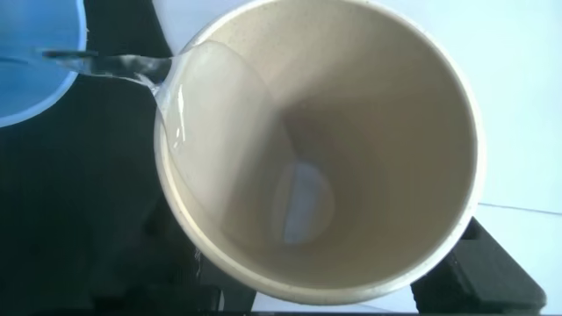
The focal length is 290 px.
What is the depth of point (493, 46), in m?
0.343
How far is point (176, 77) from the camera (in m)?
0.070
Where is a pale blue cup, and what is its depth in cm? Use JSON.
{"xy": [31, 61], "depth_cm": 11.8}
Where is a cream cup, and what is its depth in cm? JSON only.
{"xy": [351, 132], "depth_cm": 11.9}
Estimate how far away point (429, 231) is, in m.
0.070
